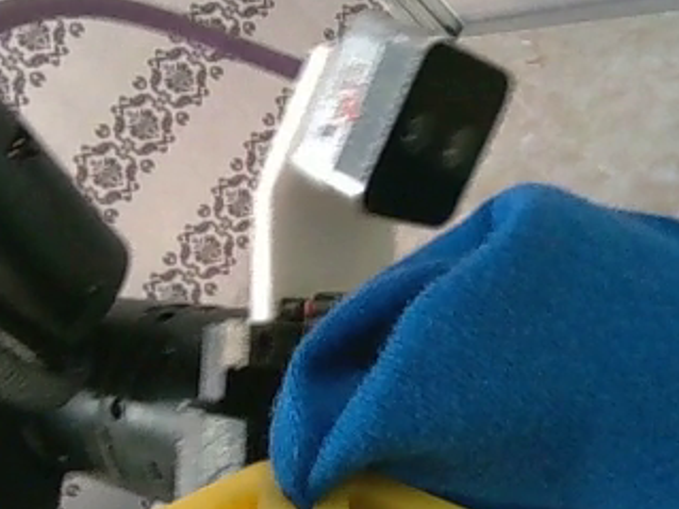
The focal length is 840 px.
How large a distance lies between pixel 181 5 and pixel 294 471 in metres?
0.794

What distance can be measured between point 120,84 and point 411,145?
658mm

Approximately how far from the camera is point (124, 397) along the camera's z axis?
0.722ft

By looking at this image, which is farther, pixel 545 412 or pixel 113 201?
pixel 113 201

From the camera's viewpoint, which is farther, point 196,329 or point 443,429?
point 196,329

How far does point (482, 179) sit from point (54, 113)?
0.397 m

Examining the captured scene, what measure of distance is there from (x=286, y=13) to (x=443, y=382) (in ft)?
2.733

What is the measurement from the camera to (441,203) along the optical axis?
0.208m

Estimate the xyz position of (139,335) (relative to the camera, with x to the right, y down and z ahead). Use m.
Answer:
(-0.055, 0.022, 0.228)

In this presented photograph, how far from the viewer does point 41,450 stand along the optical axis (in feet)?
0.816

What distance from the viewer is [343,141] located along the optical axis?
191mm

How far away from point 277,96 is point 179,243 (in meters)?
0.188

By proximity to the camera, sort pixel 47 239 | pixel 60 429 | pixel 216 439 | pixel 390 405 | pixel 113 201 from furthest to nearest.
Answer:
1. pixel 113 201
2. pixel 60 429
3. pixel 47 239
4. pixel 216 439
5. pixel 390 405

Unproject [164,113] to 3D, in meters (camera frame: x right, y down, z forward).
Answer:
(-0.175, -0.140, 0.821)

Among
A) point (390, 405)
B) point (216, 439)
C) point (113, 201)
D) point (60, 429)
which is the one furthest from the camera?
point (113, 201)

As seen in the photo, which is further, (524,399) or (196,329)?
(196,329)

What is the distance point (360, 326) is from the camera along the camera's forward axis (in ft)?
0.309

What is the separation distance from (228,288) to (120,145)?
0.624ft

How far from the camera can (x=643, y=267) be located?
0.103 metres

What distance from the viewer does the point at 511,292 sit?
9.4 centimetres

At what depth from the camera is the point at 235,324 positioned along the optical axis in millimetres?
183

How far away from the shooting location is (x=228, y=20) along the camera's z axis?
33.13 inches

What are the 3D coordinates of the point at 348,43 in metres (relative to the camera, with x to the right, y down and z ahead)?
(0.002, -0.050, 0.195)
